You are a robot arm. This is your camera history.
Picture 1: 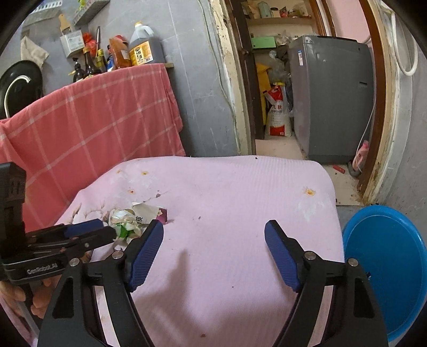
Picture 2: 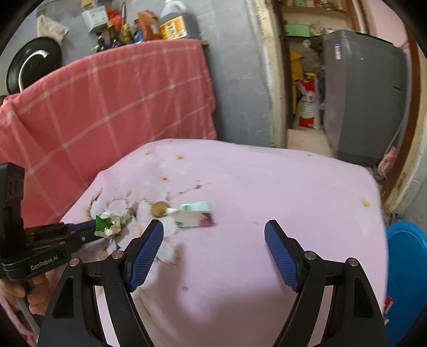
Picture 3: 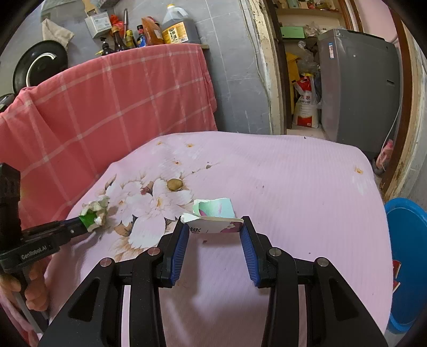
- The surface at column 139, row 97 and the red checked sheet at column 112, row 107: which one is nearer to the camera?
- The red checked sheet at column 112, row 107
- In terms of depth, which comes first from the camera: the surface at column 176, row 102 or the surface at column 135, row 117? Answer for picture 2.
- The surface at column 135, row 117
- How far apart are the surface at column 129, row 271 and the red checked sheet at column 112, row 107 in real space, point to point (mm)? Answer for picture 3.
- 338 mm
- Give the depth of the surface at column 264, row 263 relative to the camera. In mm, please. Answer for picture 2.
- 113 mm
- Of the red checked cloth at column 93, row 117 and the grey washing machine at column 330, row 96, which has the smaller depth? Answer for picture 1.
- The red checked cloth
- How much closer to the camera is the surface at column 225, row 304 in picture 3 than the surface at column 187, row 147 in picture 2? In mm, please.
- 199 mm
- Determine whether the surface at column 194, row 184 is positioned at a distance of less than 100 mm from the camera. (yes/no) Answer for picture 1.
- No
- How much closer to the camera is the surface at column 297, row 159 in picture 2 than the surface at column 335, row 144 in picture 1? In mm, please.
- 631 mm
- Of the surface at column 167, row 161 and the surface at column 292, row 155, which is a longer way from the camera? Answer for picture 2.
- The surface at column 167, row 161
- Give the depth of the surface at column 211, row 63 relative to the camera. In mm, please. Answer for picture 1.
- 510 mm
